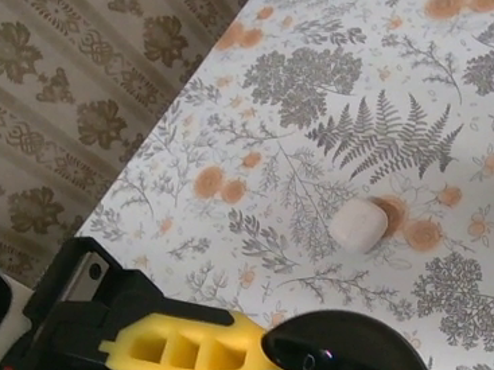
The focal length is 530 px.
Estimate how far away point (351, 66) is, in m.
0.548
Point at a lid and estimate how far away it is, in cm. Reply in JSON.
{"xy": [346, 353], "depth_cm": 11.4}
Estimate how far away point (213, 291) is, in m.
0.512
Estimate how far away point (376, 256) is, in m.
0.445
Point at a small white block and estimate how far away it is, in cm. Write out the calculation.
Position in the image: (357, 226)
Endpoints: (339, 244), (377, 206)
Apparent size = sqrt((377 - 339)^2 + (244 - 206)^2) = 54 px
Physical size: about 4.5 cm
Distance from the camera = focal length * physical size / apparent size = 530 * 4.5 / 54 = 44.2 cm
